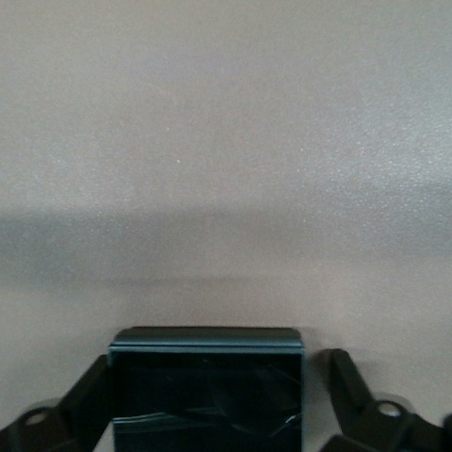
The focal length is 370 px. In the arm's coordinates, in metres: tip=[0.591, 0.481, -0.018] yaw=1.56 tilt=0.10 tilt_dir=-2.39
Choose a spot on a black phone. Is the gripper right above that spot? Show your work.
Black phone: pixel (208, 396)
Spot straight below the gripper: (226, 360)
Offset right in the image ≈ -0.002 m
Offset up in the image ≈ 0.001 m
Image right, in the arm's axes = (cos(yaw), sin(yaw)) = (cos(1.56), sin(1.56)) = (0.011, 1.000)
Image up, in the arm's axes = (-sin(yaw), cos(yaw)) = (-1.000, 0.011)
Move = offset right × image right + offset up × image up = -0.002 × (0.011, 1.000) + 0.001 × (-1.000, 0.011) = (-0.001, -0.002) m
Goal = tip + move = (0.591, 0.481) + (-0.001, -0.002) = (0.590, 0.479) m
Length of the move = √((-0.001)² + (-0.002)²) = 0.002 m
Lined up (within 0.02 m)? 0.002 < 0.02, so yes
